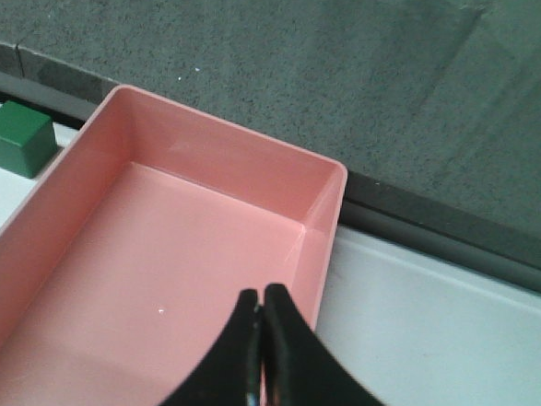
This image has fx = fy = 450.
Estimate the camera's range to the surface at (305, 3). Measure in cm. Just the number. 64
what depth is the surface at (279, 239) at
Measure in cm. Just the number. 50
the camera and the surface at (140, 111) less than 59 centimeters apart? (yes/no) yes
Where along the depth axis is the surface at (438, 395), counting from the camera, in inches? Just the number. 17
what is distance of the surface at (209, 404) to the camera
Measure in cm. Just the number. 7
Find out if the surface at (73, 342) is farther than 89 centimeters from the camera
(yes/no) no
